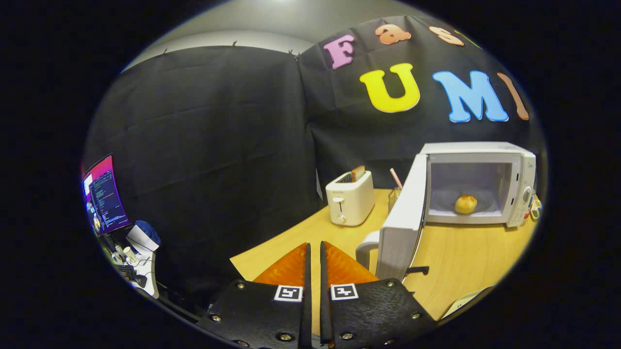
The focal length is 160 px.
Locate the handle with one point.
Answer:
(365, 247)

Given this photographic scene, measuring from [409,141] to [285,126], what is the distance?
687 millimetres

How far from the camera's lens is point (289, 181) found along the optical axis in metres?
0.94

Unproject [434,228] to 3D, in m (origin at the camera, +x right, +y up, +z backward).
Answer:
(0.343, -0.155, -0.341)

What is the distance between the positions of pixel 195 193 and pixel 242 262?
1.492 ft

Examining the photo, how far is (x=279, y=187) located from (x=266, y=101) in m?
0.59

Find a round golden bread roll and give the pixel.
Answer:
(465, 204)

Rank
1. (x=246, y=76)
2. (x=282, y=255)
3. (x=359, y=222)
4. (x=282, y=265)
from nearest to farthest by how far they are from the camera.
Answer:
(x=282, y=265)
(x=282, y=255)
(x=359, y=222)
(x=246, y=76)

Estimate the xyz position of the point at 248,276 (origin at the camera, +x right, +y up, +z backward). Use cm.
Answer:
(-17.6, -29.0, -31.9)

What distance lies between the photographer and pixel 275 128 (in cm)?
84.4

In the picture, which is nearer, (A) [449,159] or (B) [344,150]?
(A) [449,159]

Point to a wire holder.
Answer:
[394,196]

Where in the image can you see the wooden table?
(465, 257)

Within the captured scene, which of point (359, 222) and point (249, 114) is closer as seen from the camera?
point (359, 222)

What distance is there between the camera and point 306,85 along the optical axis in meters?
0.93

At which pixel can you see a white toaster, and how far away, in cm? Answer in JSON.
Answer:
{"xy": [350, 198], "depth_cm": 47.2}

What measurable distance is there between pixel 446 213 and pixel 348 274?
1.401 ft

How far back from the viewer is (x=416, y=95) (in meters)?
0.52

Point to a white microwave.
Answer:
[519,160]

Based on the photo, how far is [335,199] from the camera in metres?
0.50

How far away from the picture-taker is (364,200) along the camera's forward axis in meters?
0.49

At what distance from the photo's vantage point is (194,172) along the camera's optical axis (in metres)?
0.58

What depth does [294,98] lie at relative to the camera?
898 mm
